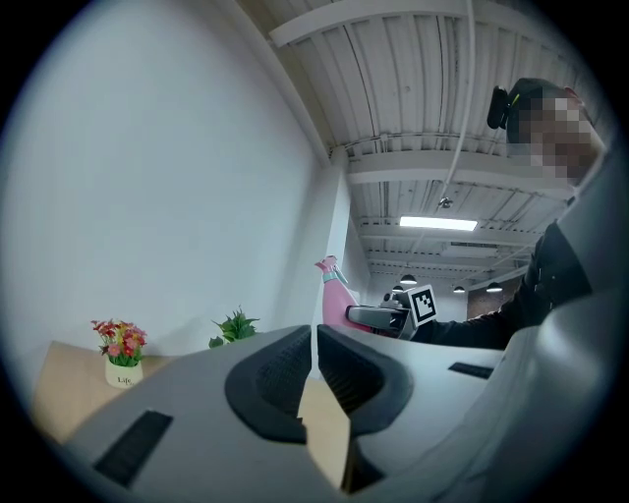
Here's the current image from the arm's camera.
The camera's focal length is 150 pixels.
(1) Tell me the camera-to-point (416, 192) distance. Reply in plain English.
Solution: Somewhere near 293 cm.
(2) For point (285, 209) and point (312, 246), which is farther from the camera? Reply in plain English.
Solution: I think point (312, 246).
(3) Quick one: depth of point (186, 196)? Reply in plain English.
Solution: Roughly 67 cm.
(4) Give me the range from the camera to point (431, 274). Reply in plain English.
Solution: Point (431, 274) sits about 490 cm away.
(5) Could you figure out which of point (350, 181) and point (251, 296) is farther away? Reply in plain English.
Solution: Point (350, 181) is farther.
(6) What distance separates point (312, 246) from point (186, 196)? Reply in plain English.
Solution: Roughly 141 cm in a straight line.
